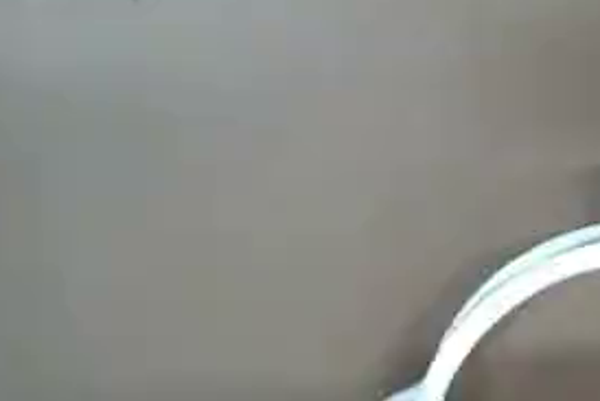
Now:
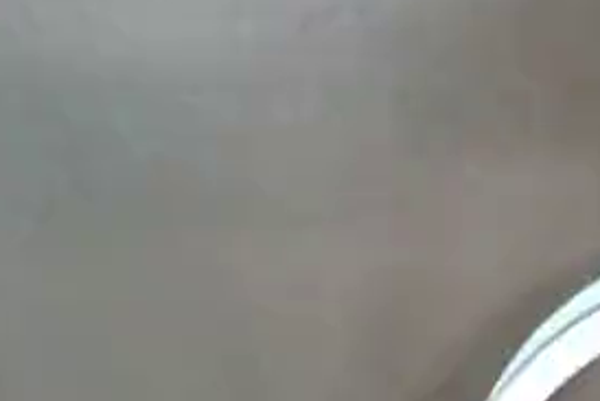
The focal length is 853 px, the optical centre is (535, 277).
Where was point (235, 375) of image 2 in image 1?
[263, 315]
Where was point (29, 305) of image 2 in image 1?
[110, 261]
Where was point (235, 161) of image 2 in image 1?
[272, 162]
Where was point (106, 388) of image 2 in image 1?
[165, 324]
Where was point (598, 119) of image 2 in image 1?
[526, 143]
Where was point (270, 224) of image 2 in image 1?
[295, 207]
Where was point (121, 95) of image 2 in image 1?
[192, 113]
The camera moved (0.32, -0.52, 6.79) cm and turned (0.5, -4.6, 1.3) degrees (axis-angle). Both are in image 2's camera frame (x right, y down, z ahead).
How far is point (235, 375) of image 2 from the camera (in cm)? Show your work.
Match in image 1: (263, 315)
Lens distortion: small
Corrected for the turn = (263, 315) rotated by (-0.5, 4.6, -1.3) degrees = (338, 327)
Shift in x = 338 - 235 = 103 px
Pixels from centre = 338 - 535 = -197 px
Depth = (focal length × move right - pixels from centre × move ahead) / shift = (853 × 0.32 - (-197) × 6.79) / 103 = (272.96 - (-1337.63)) / 103 = 1610.59 / 103 = 15.6 cm
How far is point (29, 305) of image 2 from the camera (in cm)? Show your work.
Match in image 1: (110, 261)
Lens distortion: too large to triangulate
Depth by eye ≈ 15.9 cm
